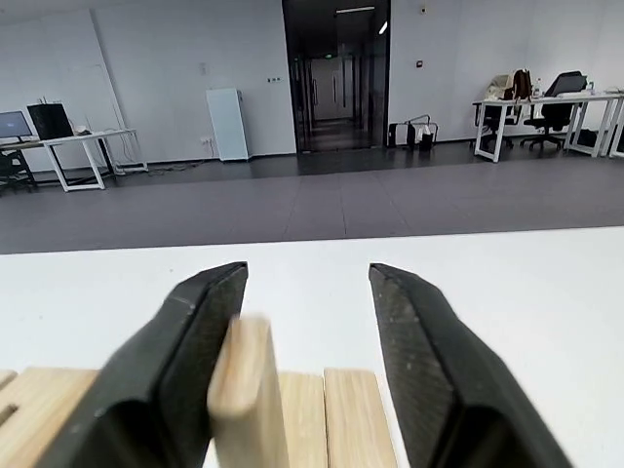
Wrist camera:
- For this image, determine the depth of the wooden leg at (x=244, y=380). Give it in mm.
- Looks like 68 mm.
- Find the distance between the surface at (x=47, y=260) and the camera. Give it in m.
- That's 0.439 m.
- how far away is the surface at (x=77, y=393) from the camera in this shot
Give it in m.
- About 0.177 m.
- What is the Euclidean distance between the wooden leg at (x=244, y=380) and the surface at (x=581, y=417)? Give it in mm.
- Looks like 220 mm.
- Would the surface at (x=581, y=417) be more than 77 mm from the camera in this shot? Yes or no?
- Yes
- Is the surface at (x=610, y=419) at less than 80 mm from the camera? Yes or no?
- No
